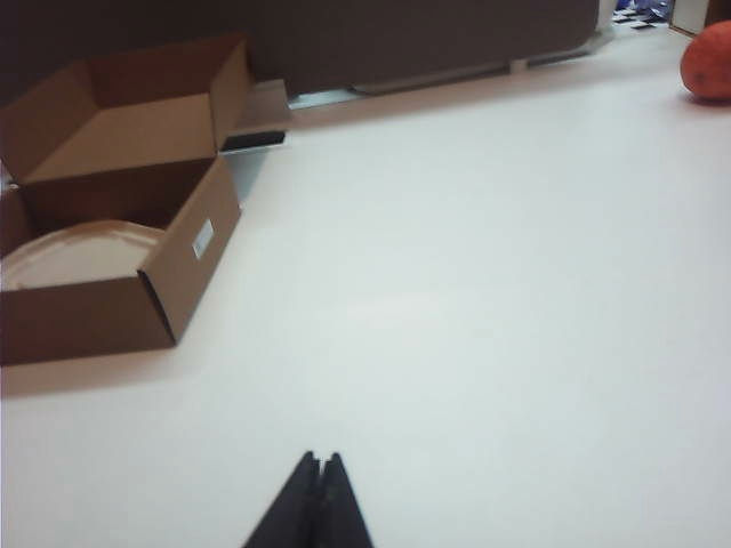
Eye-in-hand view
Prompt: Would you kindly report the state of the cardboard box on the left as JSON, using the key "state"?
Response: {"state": "open"}

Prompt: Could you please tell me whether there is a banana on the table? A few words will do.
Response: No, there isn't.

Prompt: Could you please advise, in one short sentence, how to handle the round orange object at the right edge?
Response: Grasp it gently around its sides so that it doesn't roll away.

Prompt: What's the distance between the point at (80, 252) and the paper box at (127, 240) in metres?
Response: 0.042 m

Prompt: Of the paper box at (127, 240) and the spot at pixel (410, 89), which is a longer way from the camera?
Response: The spot at pixel (410, 89)

